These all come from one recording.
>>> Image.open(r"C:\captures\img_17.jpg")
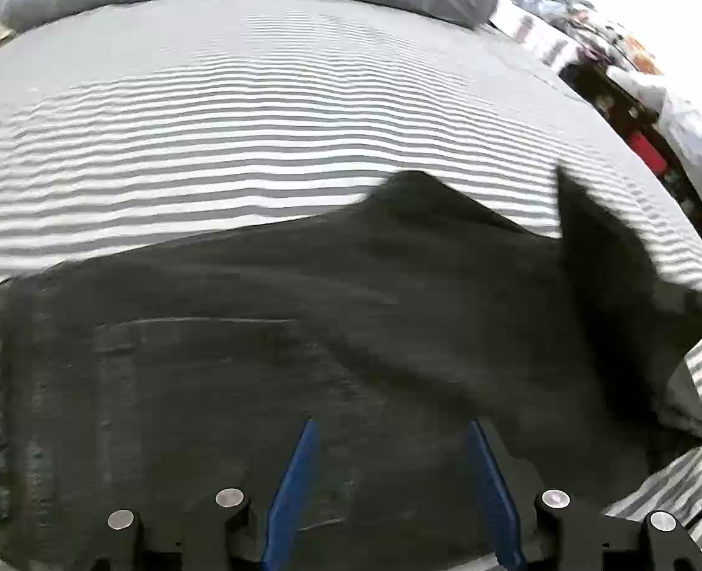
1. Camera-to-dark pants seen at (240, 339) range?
0.191 m.
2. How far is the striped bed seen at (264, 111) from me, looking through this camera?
0.331 m.
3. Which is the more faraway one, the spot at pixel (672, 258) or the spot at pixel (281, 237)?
The spot at pixel (672, 258).
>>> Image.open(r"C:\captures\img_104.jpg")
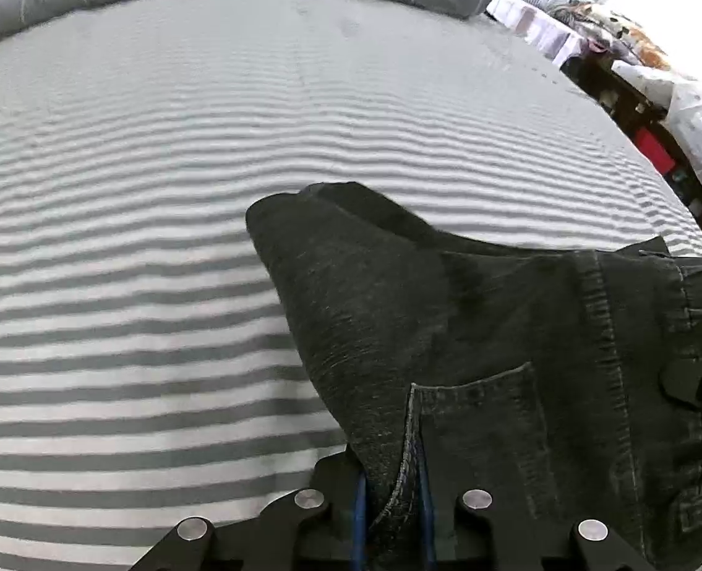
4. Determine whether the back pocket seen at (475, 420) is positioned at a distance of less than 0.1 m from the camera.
No.
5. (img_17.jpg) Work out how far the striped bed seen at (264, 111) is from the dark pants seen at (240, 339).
0.241 m.
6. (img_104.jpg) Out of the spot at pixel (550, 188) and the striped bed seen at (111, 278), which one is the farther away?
The spot at pixel (550, 188).
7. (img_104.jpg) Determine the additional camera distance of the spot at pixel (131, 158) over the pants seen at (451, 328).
0.081 m.
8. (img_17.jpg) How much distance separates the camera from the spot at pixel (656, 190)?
0.523 m.
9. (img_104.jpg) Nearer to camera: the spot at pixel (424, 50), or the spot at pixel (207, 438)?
The spot at pixel (207, 438).
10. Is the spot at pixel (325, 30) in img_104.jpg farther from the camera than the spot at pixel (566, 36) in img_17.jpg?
No.
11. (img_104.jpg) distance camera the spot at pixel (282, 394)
0.175 m.
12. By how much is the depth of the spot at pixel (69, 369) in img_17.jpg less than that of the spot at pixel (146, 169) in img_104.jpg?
0.090 m.
